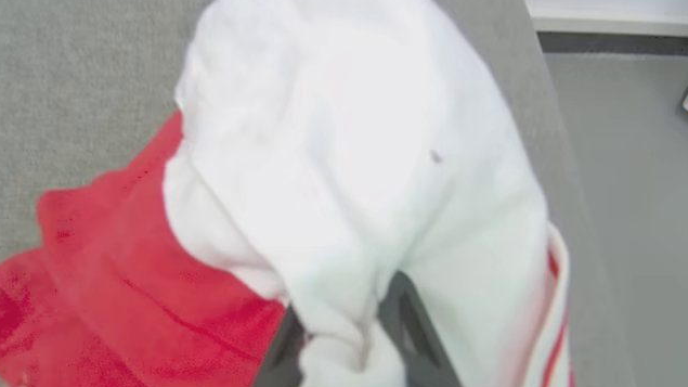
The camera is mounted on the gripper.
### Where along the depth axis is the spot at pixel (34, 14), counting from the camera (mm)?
234 millimeters

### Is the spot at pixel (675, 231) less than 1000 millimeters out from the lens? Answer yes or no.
yes

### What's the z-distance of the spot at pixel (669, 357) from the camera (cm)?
59.5 centimeters

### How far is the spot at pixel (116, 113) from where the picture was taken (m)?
0.219 meters

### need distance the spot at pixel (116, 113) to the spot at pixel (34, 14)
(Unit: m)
0.062 meters

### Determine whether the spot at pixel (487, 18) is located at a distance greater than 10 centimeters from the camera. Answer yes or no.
yes

